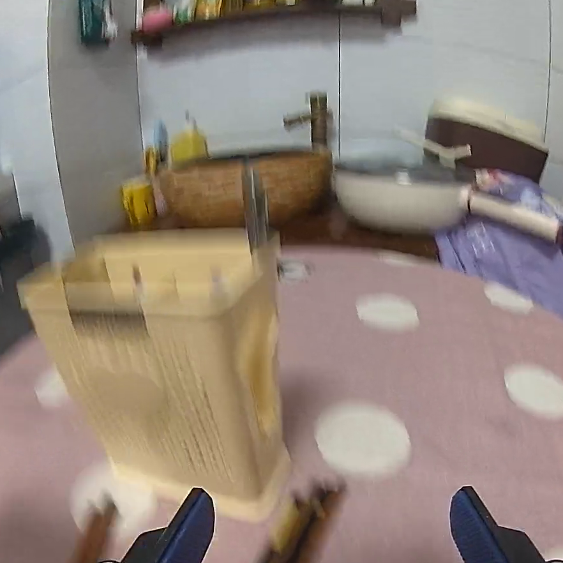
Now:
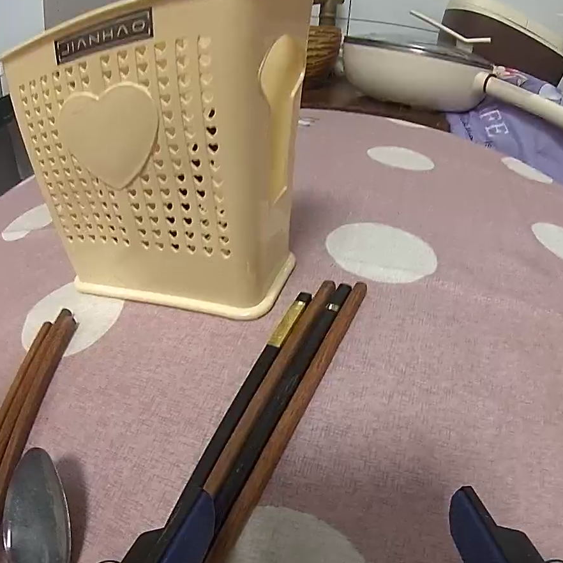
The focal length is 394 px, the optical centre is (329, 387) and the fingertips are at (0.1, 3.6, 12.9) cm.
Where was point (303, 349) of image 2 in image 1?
[296, 549]
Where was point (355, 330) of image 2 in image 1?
[337, 528]
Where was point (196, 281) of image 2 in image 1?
[209, 484]
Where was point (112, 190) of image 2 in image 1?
[133, 418]
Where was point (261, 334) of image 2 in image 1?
[265, 533]
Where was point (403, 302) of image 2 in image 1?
[377, 496]
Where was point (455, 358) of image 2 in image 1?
[418, 543]
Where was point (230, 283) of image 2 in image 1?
[237, 491]
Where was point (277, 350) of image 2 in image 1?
[278, 553]
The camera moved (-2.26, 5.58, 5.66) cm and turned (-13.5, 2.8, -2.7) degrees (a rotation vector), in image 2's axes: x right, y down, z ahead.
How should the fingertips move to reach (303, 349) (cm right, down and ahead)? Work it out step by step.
In image 1: (296, 549)
Lens distortion: too large to triangulate
Depth ≈ 17.3 cm
Right of the camera = (x - centre x) × depth / focal length = (303 - 329) × 17.3 / 394 = -1.1 cm
Down from the camera = (y - centre y) × depth / focal length = (349 - 387) × 17.3 / 394 = -1.7 cm
From the fingertips = (right, down, depth) - fingertips = (-1.1, -1.7, 17.3) - (0.1, 3.6, 12.9) = (-1.2, -5.3, 4.4) cm
Is that point where the fingertips would close? no
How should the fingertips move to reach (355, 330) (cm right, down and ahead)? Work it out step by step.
In image 1: (337, 528)
Lens distortion: small
Without the rotation = (337, 528) rotated by (13.5, -2.8, 2.7) degrees = (314, 430)
Disparity in y = 430 - 330 = 100 px
Pixels from centre = 430 - 387 = 43 px
Depth = (focal length × move down - pixels from centre × move ahead) / disparity = (394 × 5.58 - 43 × 5.66) / 100 = (2198.52 - 243.38) / 100 = 1955.14 / 100 = 19.6 cm
Right of the camera = (x - centre x) × depth / focal length = (355 - 329) × 19.6 / 394 = 1.3 cm
Down from the camera = (y - centre y) × depth / focal length = (330 - 387) × 19.6 / 394 = -2.8 cm
From the fingertips = (right, down, depth) - fingertips = (1.3, -2.8, 19.6) - (0.1, 3.6, 12.9) = (1.2, -6.4, 6.7) cm
Is that point where the fingertips would close? no
